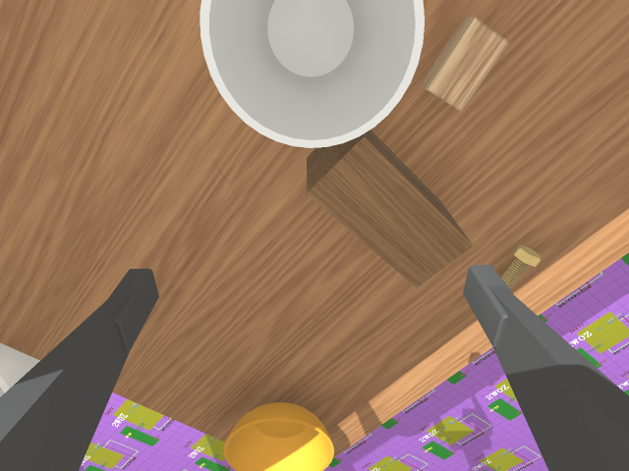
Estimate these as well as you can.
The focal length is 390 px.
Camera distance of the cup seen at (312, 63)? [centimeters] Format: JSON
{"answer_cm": 21.2}
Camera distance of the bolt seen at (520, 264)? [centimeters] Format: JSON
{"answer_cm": 27.3}
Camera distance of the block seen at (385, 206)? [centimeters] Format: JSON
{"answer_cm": 19.7}
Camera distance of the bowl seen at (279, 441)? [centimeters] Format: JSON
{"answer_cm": 37.8}
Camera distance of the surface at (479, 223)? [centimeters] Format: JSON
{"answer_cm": 26.8}
